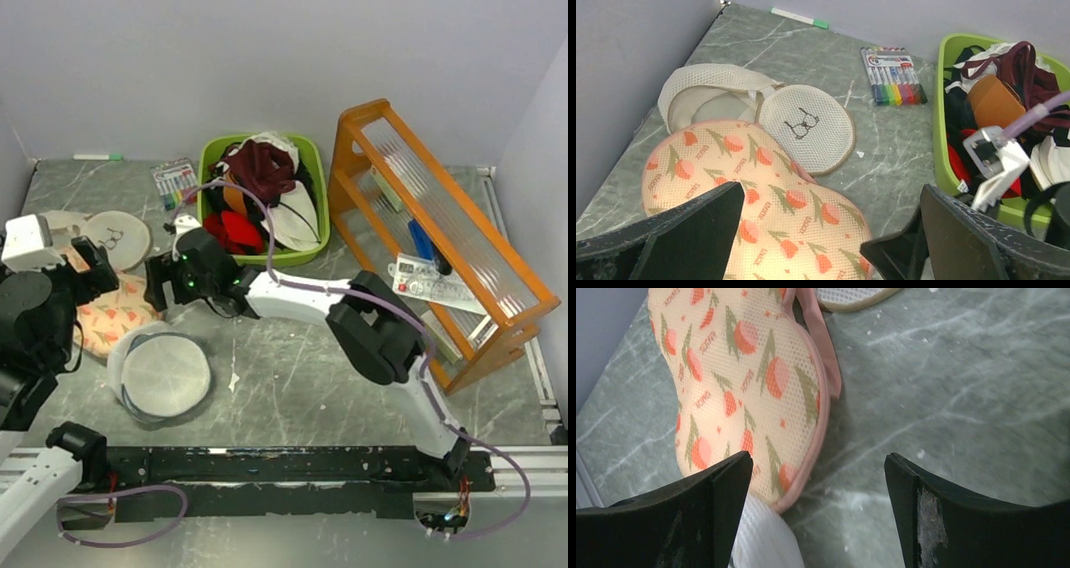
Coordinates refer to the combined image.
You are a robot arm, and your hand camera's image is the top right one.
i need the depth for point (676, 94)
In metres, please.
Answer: approximately 0.495 metres
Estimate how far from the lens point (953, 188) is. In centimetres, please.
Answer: approximately 43.0 centimetres
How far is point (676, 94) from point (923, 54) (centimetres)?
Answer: approximately 47.1 centimetres
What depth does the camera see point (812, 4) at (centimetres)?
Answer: approximately 65.2 centimetres
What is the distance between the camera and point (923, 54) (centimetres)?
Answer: approximately 67.0 centimetres
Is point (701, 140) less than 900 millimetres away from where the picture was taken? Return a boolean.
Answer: true
